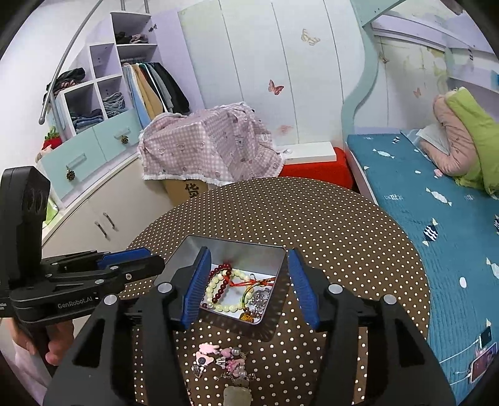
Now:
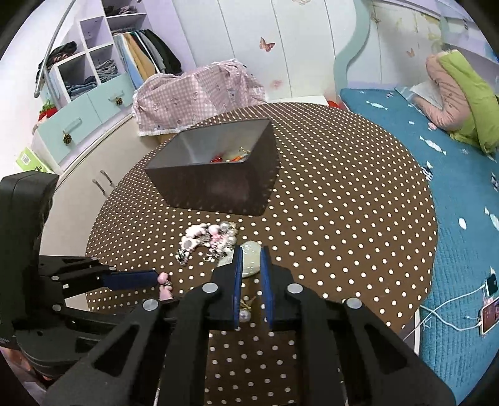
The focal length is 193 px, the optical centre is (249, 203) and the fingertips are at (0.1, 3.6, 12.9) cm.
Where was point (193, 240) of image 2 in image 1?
[207, 357]
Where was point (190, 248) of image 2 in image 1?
[205, 364]
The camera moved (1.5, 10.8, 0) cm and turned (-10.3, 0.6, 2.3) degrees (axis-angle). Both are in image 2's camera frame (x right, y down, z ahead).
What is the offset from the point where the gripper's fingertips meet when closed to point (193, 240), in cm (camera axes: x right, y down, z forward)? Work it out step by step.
Match in image 1: (207, 357)
Lens distortion: too large to triangulate
Depth by eye ≈ 19.4 cm
Right of the camera ≈ -5.8 cm
Down from the camera ≈ 3.8 cm
From the fingertips = (right, down, depth) - fingertips = (-5.8, 3.8, 19.4) - (0.1, 3.6, 12.9) = (-5.9, 0.2, 6.5) cm
Between the fingers? no
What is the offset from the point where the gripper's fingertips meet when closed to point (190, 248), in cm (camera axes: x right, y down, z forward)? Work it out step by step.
Match in image 1: (205, 364)
Lens distortion: too large to triangulate
Depth by eye ≈ 18.8 cm
Right of the camera ≈ -6.0 cm
Down from the camera ≈ 4.6 cm
From the fingertips = (right, down, depth) - fingertips = (-6.0, 4.6, 18.8) - (0.1, 3.6, 12.9) = (-6.1, 1.0, 5.9) cm
Between the fingers? no
